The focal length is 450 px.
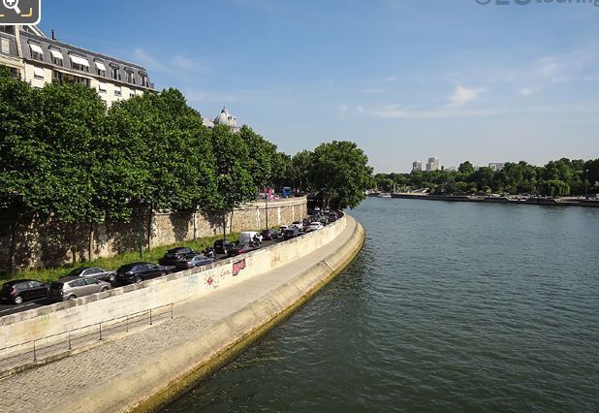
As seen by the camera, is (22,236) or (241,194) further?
(241,194)

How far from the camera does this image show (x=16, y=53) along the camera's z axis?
181 ft

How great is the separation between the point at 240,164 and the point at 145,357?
122ft

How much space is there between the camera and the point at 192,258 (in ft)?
119

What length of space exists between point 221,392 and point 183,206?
26797 millimetres

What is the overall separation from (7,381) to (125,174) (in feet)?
64.6

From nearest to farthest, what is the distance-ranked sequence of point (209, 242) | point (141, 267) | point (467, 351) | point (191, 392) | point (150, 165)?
1. point (191, 392)
2. point (467, 351)
3. point (141, 267)
4. point (150, 165)
5. point (209, 242)

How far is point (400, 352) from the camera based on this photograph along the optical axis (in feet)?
85.1

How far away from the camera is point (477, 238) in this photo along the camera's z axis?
70761mm

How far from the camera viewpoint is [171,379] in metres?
20.8

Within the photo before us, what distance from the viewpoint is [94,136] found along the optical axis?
34.6m

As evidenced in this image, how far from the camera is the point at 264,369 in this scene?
944 inches

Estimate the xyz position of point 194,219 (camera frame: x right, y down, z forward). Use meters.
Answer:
(-12.18, 1.51, 51.83)

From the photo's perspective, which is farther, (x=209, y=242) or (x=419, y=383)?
(x=209, y=242)

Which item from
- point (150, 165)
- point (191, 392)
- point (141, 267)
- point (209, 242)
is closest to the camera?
point (191, 392)

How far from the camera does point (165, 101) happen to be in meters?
59.4

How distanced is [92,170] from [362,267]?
3049 cm

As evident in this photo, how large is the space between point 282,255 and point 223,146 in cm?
1903

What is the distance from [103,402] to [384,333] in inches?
693

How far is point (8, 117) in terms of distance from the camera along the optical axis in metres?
29.4

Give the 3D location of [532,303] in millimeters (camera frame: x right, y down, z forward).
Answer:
(17940, 7494, 34120)

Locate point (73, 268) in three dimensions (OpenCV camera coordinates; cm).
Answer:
(-1763, 479, 3510)

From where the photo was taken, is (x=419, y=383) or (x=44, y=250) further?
(x=44, y=250)
